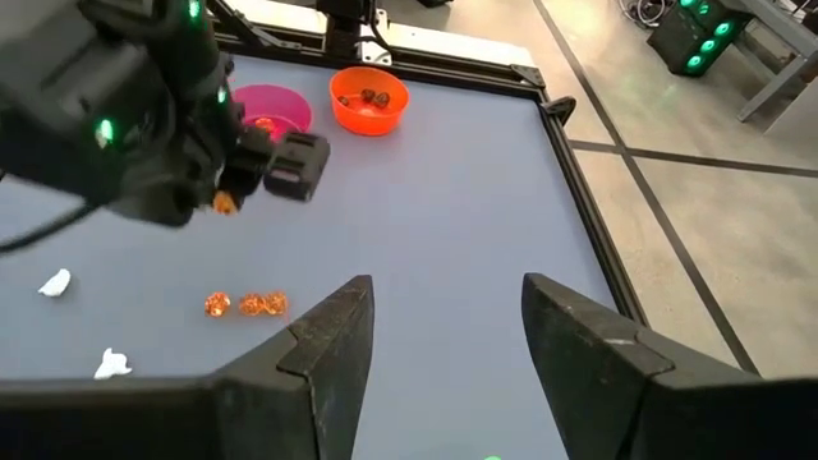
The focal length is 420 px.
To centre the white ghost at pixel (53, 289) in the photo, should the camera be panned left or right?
left

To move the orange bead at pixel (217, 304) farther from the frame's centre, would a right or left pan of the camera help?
right

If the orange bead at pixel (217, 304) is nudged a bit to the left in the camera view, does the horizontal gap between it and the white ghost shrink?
yes

